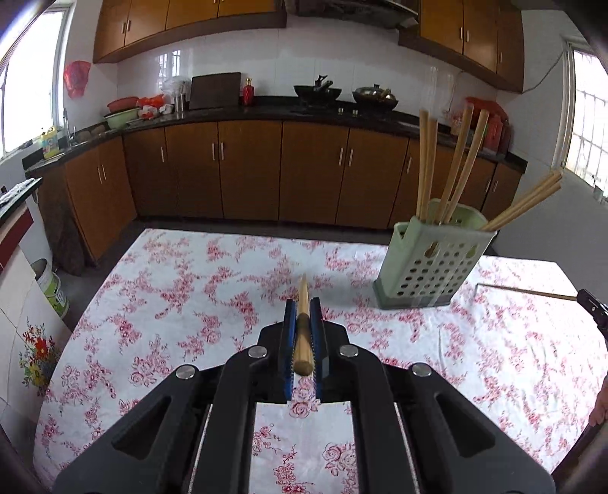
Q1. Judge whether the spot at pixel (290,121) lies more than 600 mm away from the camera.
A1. yes

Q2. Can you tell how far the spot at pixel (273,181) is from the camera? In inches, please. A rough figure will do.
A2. approx. 55 in

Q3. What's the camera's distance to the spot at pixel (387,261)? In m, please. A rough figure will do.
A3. approx. 0.30 m

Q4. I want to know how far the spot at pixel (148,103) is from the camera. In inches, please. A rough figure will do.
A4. approx. 54 in

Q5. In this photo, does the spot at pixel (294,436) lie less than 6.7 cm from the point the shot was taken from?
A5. no

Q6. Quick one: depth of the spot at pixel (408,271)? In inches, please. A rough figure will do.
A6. approx. 10 in

